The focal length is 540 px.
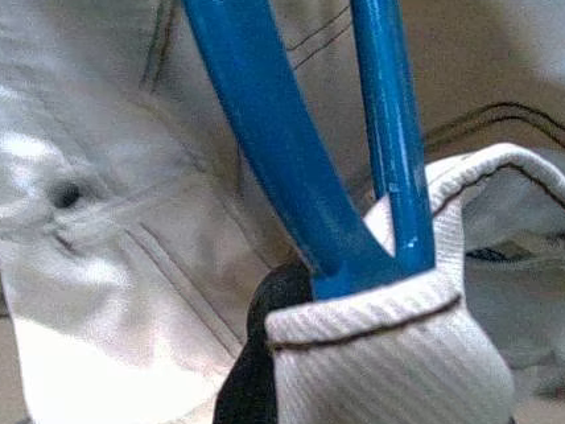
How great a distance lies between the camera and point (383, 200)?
0.062 metres

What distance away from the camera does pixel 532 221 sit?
0.078m

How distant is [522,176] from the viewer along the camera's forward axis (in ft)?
0.233

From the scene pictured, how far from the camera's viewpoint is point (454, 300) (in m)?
0.061

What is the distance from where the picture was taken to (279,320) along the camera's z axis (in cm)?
6.1

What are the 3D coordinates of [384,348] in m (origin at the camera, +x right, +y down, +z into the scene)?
(0.011, 0.015, 0.057)

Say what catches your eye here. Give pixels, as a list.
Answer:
- blue hanger [272, 118]

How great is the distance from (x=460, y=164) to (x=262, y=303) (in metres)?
0.031

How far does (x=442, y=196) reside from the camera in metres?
0.064

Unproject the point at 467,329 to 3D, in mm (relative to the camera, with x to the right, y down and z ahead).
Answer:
(21, 13, 60)

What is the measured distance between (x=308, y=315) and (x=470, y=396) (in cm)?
2.0

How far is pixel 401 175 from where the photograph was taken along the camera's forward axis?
61 mm

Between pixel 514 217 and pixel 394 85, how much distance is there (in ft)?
0.096

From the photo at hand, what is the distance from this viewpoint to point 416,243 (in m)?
0.063
